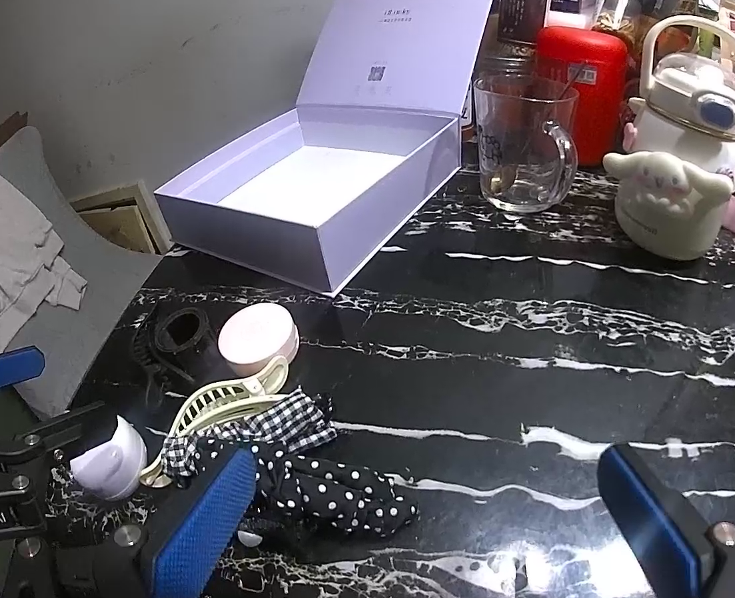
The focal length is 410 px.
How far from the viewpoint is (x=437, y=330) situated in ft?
0.850

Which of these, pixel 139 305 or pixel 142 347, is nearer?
pixel 142 347

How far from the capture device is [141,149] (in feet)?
2.605

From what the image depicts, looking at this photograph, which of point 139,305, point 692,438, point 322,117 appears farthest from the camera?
point 322,117

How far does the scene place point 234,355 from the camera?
0.240 m

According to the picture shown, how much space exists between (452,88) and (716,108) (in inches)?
10.28

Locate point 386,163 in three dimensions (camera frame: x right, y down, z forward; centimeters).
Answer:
(1.8, -15.0, 43.8)

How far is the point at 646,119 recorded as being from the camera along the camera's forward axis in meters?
0.231

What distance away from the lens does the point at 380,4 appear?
16.42 inches

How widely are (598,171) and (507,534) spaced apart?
0.400 metres

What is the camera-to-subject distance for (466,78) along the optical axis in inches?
14.49

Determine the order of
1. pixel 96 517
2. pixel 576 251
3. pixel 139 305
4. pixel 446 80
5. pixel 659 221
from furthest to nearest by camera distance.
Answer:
1. pixel 446 80
2. pixel 139 305
3. pixel 576 251
4. pixel 659 221
5. pixel 96 517

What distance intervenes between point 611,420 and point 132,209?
3.451ft

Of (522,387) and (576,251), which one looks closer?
(522,387)

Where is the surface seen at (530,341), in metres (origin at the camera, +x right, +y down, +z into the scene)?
(0.101, 0.026, 0.240)

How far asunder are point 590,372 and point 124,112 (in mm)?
979

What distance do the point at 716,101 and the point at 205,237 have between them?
1.354 feet

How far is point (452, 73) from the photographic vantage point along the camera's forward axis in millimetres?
374

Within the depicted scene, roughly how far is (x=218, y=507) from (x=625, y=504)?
104mm

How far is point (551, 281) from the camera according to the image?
0.276 m

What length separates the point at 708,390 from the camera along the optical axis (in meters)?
0.185

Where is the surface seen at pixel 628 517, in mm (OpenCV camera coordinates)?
(64, 54, 76)

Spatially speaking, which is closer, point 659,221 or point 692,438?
point 692,438
